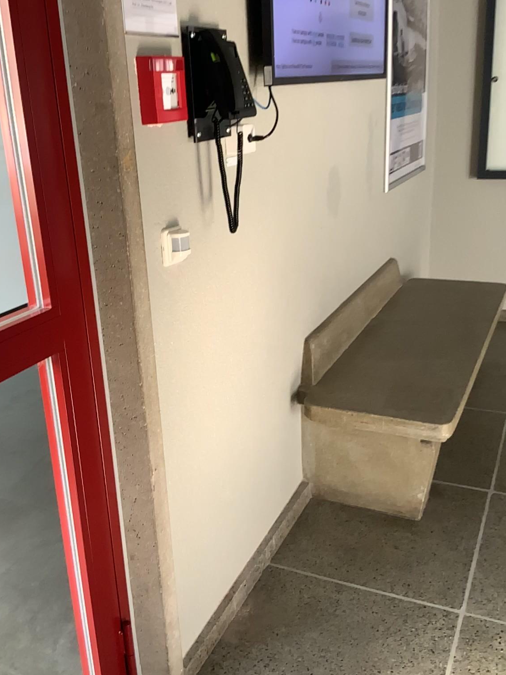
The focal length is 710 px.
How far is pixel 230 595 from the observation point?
2.18 metres

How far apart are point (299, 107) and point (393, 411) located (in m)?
1.05

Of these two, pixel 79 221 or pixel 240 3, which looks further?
pixel 240 3

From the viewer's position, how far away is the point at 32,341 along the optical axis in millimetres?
1320

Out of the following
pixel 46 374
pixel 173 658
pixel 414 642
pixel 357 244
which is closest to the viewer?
pixel 46 374

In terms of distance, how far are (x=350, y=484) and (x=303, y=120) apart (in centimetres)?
131

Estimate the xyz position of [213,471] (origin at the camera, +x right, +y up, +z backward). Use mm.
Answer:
(-111, -377, -2011)

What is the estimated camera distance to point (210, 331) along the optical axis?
1.91 meters

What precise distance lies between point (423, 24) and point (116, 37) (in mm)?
2930

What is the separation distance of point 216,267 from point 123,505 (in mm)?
663

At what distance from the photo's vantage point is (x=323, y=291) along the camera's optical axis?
2781mm

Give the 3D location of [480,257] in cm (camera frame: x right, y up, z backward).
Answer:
(141, 49, -445)

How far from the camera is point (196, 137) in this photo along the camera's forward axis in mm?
1666

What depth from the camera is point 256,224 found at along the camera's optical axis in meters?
2.12

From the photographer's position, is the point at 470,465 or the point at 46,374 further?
the point at 470,465

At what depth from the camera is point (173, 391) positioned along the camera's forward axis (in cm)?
175

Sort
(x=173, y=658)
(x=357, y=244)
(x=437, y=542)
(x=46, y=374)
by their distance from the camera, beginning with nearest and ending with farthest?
(x=46, y=374) → (x=173, y=658) → (x=437, y=542) → (x=357, y=244)

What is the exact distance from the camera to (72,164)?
1.38 metres

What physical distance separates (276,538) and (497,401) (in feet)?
4.86

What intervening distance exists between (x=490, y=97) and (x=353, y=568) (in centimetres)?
297

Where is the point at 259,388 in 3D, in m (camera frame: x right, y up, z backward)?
(0.02, -0.16, -2.27)

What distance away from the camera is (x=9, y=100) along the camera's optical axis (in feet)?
4.12

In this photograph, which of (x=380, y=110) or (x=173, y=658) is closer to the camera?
(x=173, y=658)
